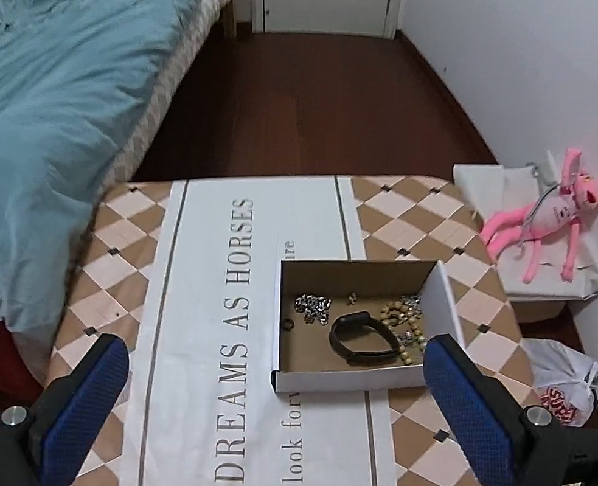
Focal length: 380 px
Operator: Distance of the point at x=142, y=134 from the lens (cm)? Round it. Answer in a sentence.
Robot: I'd say 66 cm.
Operator: The point at x=440, y=356 — depth (cm)? Round it. Answer in a sentence.
Robot: The point at x=440, y=356 sits about 10 cm away.
Operator: Check whether the distance from the camera to the point at x=547, y=249 exceeds 56 cm. Reply YES or NO.
Robot: YES.
